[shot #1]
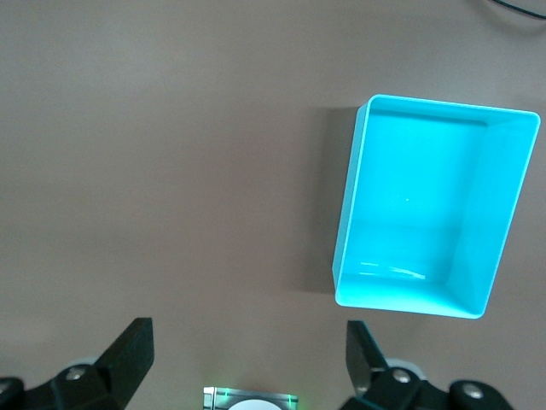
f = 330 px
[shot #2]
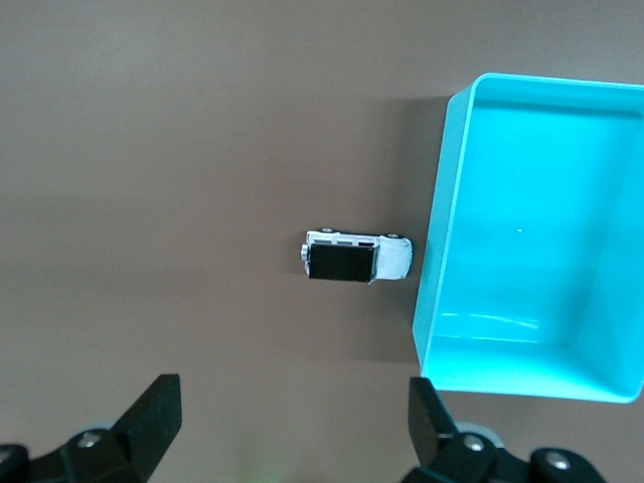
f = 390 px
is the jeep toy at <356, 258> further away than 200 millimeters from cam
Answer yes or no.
Yes.
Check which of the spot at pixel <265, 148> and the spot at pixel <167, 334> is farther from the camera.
The spot at pixel <167, 334>.
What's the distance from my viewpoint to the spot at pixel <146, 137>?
Around 442 millimeters.
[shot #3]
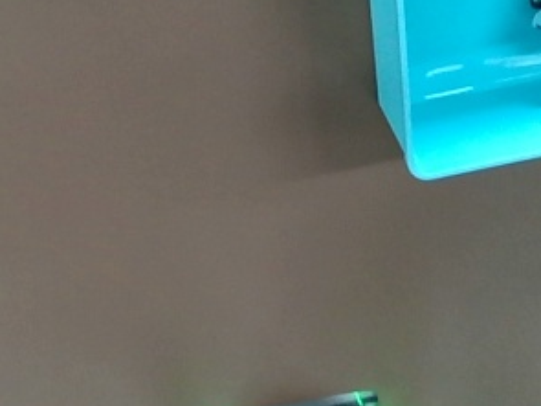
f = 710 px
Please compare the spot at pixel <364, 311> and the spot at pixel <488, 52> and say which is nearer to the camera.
The spot at pixel <488, 52>.
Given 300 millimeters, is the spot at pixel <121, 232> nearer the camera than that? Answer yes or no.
No.
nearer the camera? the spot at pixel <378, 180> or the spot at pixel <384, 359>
The spot at pixel <378, 180>.
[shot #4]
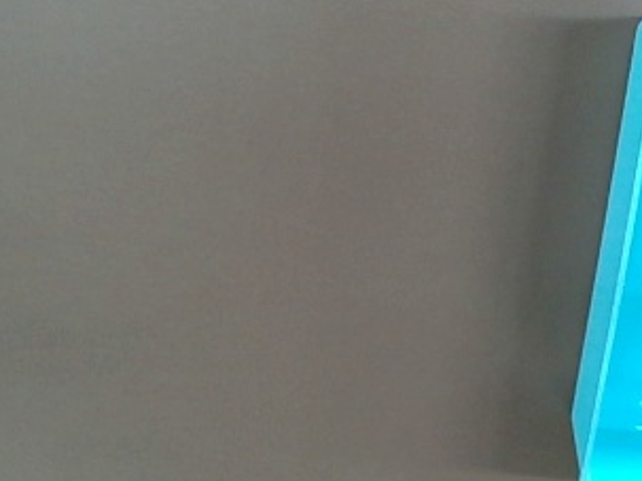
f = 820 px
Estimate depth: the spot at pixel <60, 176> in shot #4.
Around 604 millimeters.
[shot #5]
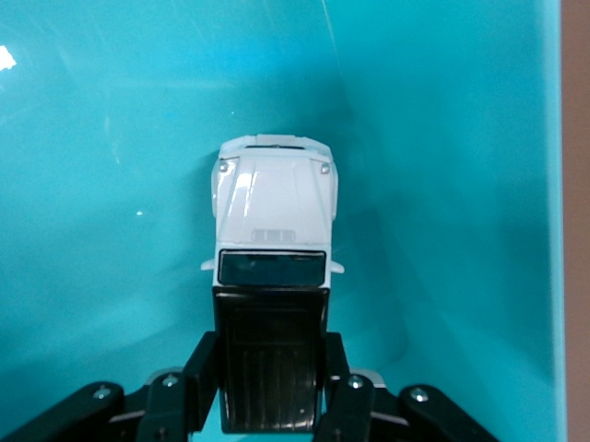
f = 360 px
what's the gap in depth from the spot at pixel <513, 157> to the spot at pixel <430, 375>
Around 113 millimeters.
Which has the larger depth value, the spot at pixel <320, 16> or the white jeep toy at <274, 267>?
The spot at pixel <320, 16>.
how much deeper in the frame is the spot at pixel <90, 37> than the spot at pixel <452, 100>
Around 23 millimeters.
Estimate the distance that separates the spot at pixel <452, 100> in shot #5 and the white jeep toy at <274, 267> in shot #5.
Around 82 millimeters.
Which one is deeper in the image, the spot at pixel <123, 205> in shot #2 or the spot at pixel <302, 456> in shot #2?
The spot at pixel <302, 456> in shot #2.
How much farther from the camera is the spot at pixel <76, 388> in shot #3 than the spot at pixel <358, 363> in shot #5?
429 millimeters.
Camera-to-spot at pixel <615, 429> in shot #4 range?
Around 591 millimeters.
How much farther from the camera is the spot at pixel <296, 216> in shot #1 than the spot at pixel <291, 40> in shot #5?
431 millimeters.
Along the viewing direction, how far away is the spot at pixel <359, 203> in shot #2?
Around 465 millimeters.
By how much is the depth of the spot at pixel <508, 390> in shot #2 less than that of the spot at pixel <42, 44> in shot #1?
102 millimeters.
